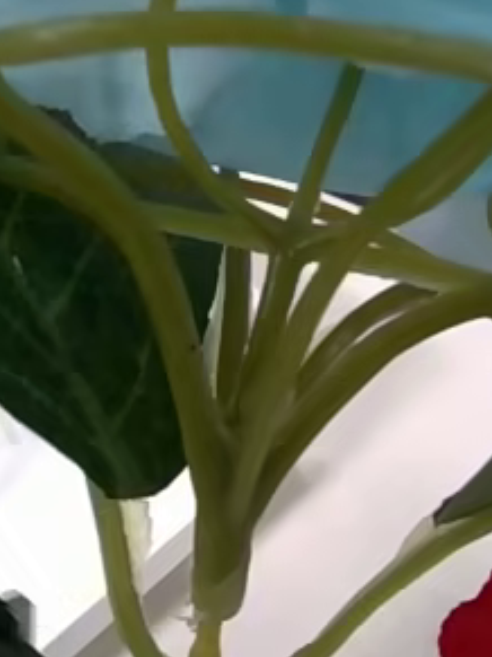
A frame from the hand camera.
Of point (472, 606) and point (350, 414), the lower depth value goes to point (472, 606).
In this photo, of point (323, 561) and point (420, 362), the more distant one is point (420, 362).
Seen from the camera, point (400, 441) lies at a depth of 21.7 in.
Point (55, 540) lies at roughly 22.4 in from the camera.
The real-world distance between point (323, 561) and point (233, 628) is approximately 2.6 in.
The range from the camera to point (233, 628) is 19.5 in.
